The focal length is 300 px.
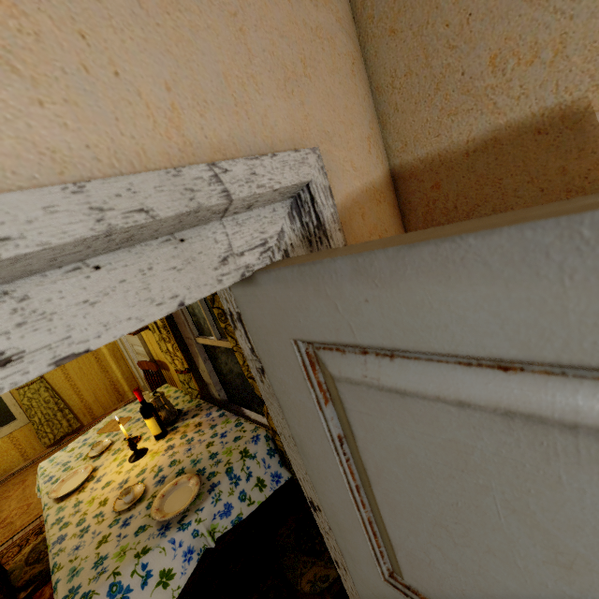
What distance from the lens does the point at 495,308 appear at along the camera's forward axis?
31 cm

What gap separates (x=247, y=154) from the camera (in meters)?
0.58

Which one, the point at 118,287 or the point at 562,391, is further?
the point at 118,287

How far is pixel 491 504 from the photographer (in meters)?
0.42

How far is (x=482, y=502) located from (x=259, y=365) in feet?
1.70

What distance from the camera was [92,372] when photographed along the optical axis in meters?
5.29

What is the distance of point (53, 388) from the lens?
16.2ft

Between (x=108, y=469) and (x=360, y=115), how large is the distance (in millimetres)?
2881

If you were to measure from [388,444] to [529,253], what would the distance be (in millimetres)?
382

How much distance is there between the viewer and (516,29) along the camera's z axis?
0.65m

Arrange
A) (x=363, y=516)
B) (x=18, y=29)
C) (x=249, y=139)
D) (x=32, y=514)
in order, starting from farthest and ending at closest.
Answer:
(x=32, y=514) > (x=363, y=516) > (x=249, y=139) > (x=18, y=29)

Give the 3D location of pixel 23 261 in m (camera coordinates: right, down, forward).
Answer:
(-0.30, -0.04, 0.32)

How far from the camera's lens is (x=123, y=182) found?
0.38 meters

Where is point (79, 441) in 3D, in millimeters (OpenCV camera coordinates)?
(-2150, 1383, 2922)

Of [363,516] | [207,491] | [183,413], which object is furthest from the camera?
[183,413]

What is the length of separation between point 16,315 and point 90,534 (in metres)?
2.17

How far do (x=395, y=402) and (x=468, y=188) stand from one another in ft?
2.21

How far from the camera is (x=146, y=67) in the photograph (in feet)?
1.50

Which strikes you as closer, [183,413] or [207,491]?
[207,491]

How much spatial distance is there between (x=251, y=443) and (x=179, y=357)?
1180mm

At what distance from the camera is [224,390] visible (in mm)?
2957

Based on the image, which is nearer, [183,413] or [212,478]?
[212,478]

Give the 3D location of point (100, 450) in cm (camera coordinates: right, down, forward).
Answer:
(-173, 132, 261)
